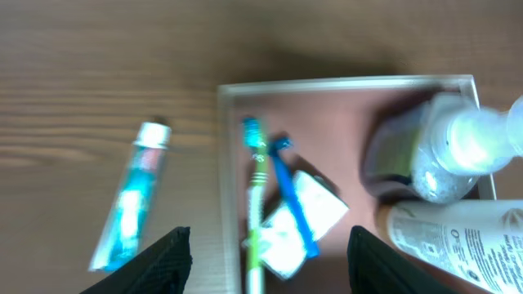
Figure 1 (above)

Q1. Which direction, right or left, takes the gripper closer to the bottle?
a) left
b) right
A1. b

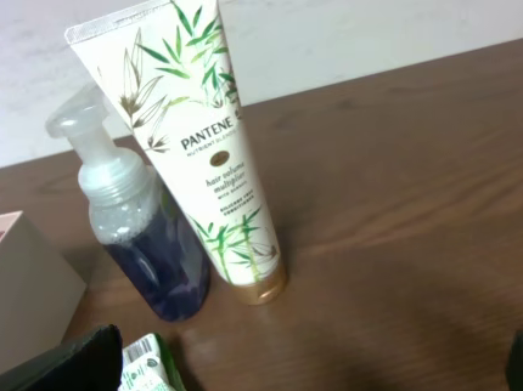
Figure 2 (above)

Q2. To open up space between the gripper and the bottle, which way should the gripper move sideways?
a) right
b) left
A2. a

